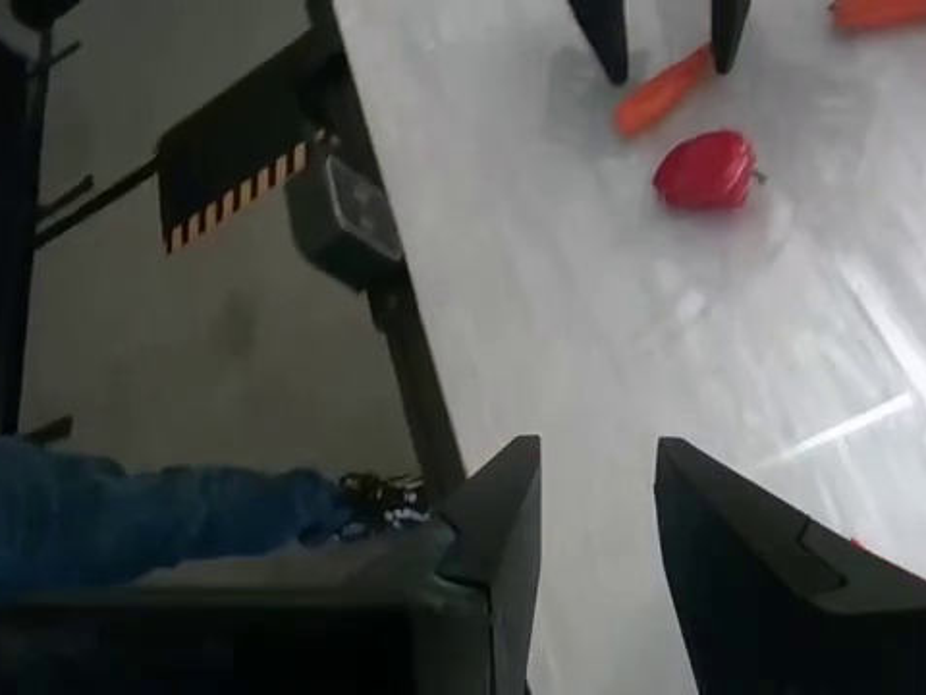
Checking: how far is the carrot stick near <651, 103> from my camera right now?
10.7 inches

Seen from my wrist camera, is the carrot stick near <651, 103> above or below my line, and how far?
up: 2.4 inches

In the left-right direction, how far is the carrot stick near <651, 103> from the fingers?
right: 1.4 inches

